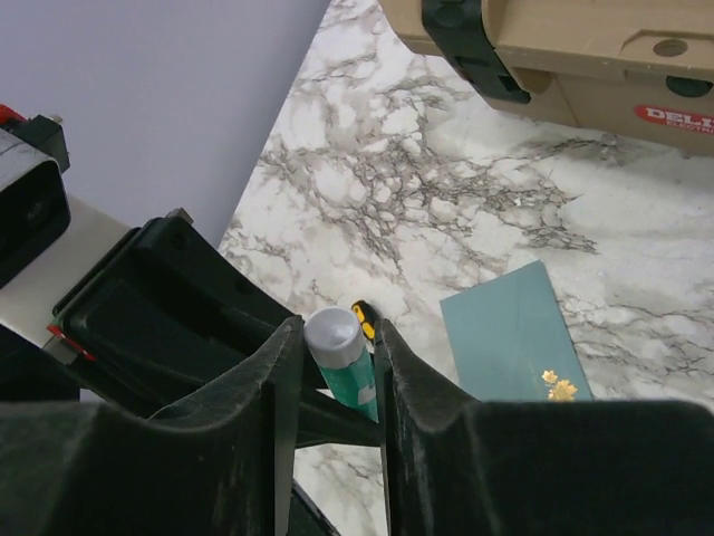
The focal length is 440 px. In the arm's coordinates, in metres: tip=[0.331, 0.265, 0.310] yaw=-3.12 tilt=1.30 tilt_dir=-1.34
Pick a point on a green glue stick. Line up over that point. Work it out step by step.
Green glue stick: at (333, 332)
Where the gripper would land: (352, 331)
Error right in the picture ≈ -0.007 m
Error up in the picture ≈ 0.000 m
Picture right, in the arm's axes = (cos(yaw), sin(yaw)) = (cos(-3.12), sin(-3.12)) = (-1.000, -0.022)
Picture up, in the arm's axes = (-sin(yaw), cos(yaw)) = (0.022, -1.000)
Move = error right × picture right + error up × picture up = -0.007 × (-1.000, -0.022) + 0.000 × (0.022, -1.000) = (0.007, 0.000) m
Goal = tip + move = (0.331, 0.265) + (0.007, 0.000) = (0.338, 0.265) m
Distance to move = √(0.007² + 0.000²) = 0.007 m
Lined up before moving (within 0.02 m)? 0.007 < 0.02, so yes
